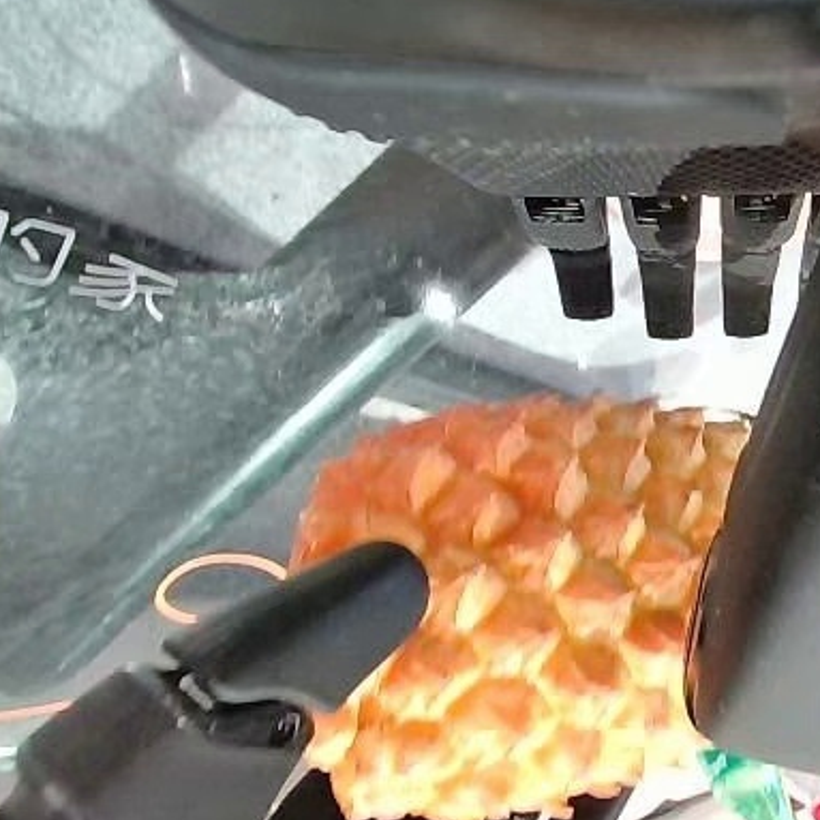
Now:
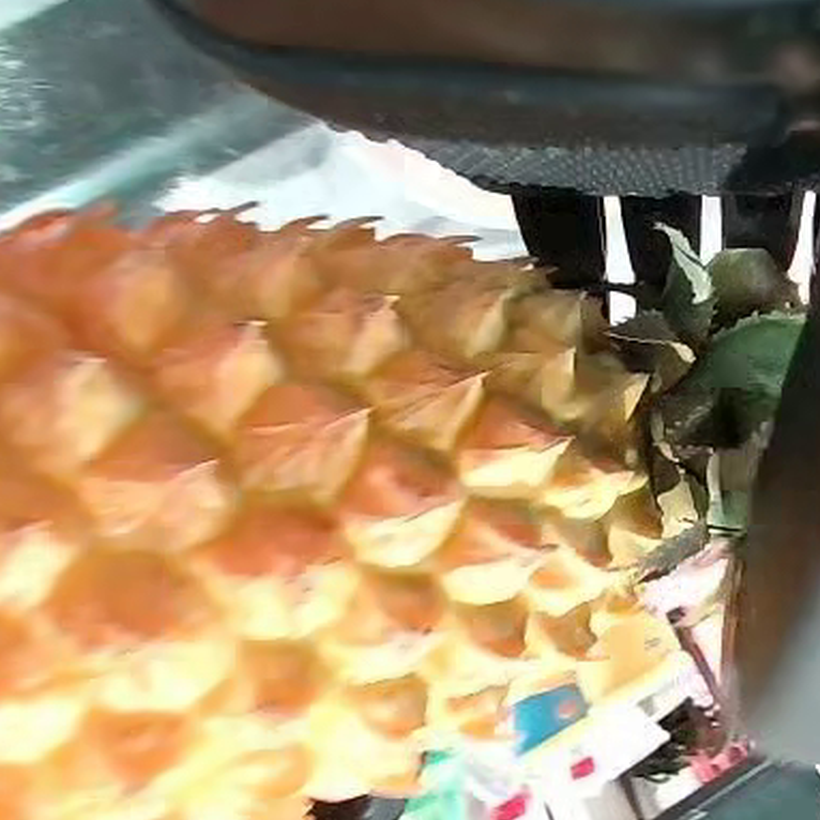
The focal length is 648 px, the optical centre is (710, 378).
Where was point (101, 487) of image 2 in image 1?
[611, 527]
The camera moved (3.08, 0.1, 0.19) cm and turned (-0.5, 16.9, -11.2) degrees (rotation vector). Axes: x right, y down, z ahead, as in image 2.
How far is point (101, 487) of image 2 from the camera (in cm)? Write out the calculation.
Match in image 1: (611, 527)
Lens distortion: small
With the camera's turn undone = (611, 527) rotated by (0.5, -16.9, 11.2) degrees = (371, 492)
Parallax in x = 371 - 101 = 270 px
Pixels from centre = 371 - 710 = -339 px
Depth = (focal length * move right - pixels from centre * move ahead) / parallax = (648 * 3.08 - (-339) * 0.19) / 270 = (1995.84 - (-64.41)) / 270 = 2060.25 / 270 = 7.6 cm
